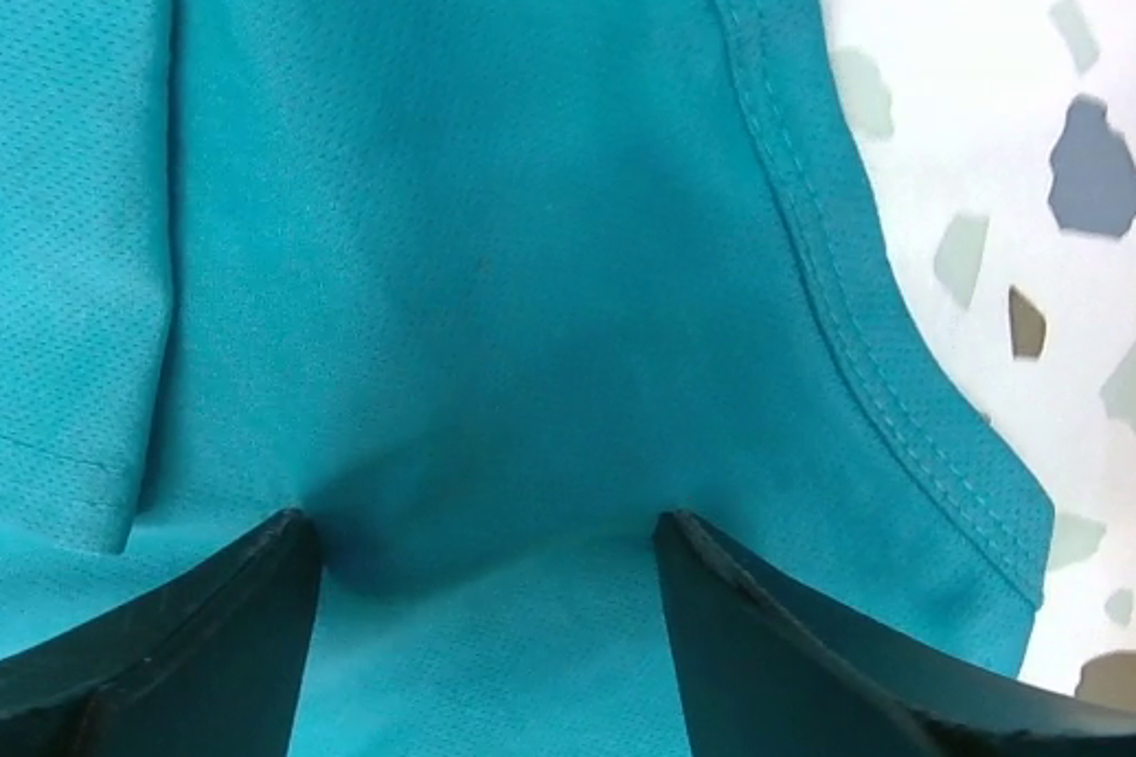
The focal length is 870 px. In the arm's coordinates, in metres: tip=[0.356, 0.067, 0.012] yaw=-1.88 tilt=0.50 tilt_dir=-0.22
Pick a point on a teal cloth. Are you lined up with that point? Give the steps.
Teal cloth: at (435, 220)
Spot straight below the gripper: (485, 529)
Gap right in the image ≈ -0.006 m
Gap up in the image ≈ 0.053 m
Image right, in the arm's axes = (cos(yaw), sin(yaw)) = (cos(-1.88), sin(-1.88)) = (-0.304, -0.953)
Image up, in the arm's axes = (-sin(yaw), cos(yaw)) = (0.953, -0.304)
Move = gap right * image right + gap up * image up = -0.006 * (-0.304, -0.953) + 0.053 * (0.953, -0.304) = (0.052, -0.010) m
Goal = tip + move = (0.356, 0.067) + (0.052, -0.010) = (0.408, 0.057) m
Length of the move = sqrt(0.052^2 + (-0.010)^2) = 0.053 m
Lined up (within 0.02 m)? 0.053 >= 0.02, so no
